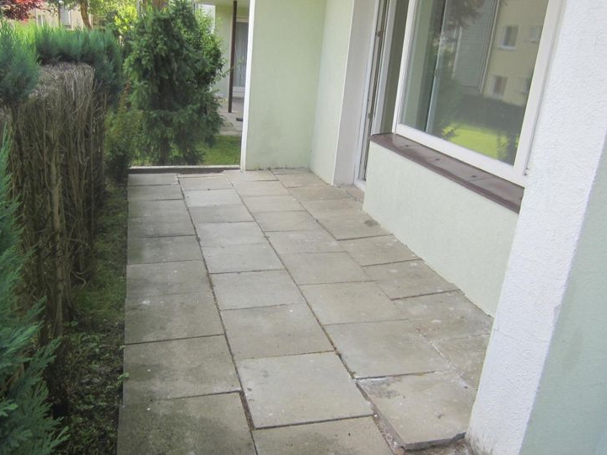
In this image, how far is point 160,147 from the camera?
7963 mm

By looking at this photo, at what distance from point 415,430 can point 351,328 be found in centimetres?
105

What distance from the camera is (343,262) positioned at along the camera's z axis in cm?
475

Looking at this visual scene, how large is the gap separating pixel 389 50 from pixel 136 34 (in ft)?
11.4

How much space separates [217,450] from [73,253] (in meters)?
2.13

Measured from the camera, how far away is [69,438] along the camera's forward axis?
2483 millimetres

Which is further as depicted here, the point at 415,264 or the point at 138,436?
the point at 415,264

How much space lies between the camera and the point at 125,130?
7.12m

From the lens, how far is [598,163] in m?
1.93

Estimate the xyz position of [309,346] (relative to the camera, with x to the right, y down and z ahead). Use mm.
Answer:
(38, 740, 3401)

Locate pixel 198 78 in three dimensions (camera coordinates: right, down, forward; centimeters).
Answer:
(-158, -223, 815)

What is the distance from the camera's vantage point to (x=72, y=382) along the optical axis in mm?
2840

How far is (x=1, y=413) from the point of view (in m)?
1.20

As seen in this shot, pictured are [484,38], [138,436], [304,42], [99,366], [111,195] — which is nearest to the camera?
[138,436]

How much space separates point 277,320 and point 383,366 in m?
0.81

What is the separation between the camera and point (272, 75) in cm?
753

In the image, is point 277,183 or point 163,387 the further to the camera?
point 277,183

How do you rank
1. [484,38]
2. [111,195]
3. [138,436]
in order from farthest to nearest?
[111,195], [484,38], [138,436]

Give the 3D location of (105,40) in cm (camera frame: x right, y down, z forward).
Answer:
(-245, -232, 668)

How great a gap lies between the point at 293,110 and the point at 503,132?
4085mm

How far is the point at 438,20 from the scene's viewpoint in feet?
16.3

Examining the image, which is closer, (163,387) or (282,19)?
(163,387)

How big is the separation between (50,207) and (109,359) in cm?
96
